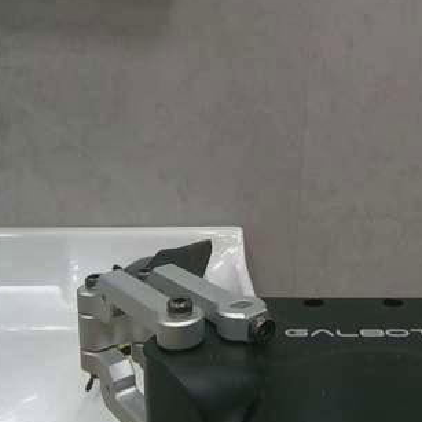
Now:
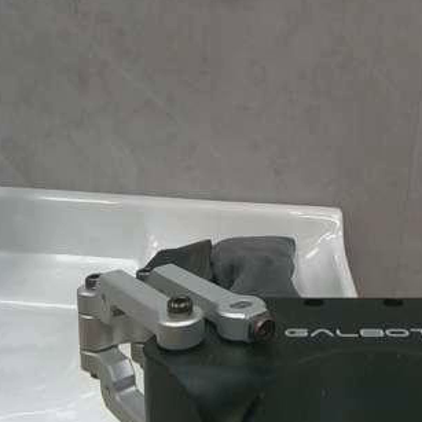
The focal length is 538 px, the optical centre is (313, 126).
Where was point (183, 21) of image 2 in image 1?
[95, 72]
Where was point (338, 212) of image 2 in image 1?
[239, 229]
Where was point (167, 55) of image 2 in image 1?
[81, 102]
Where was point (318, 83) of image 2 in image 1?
[216, 120]
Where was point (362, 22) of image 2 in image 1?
[251, 68]
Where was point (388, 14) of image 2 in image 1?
[272, 61]
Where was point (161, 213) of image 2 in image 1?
[80, 242]
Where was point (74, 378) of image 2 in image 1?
[5, 392]
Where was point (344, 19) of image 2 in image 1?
[235, 67]
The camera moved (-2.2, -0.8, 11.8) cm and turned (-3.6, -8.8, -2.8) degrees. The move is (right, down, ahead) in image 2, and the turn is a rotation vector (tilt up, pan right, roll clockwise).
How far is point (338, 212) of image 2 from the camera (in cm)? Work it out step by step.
In image 1: (239, 229)
Lens distortion: small
Corrected for the turn = (239, 229) rotated by (3.6, 8.8, 2.8) degrees = (318, 192)
Shift in x = 318 - 338 = -20 px
Pixels from centre = 318 - 313 = 5 px
Depth = (focal length × move right - pixels from centre × move ahead) / shift = (538 × (-2.2) - 5 × 11.8) / (-20) = (-1183.6 - 59) / (-20) = -1242.6 / (-20) = 62.1 cm
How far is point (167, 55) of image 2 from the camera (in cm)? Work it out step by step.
In image 1: (81, 102)
Lens distortion: small
Corrected for the turn = (81, 102) rotated by (3.6, 8.8, 2.8) degrees = (175, 61)
Shift in x = 175 - 167 = 8 px, too small to triangulate
Depth ≈ 59.2 cm
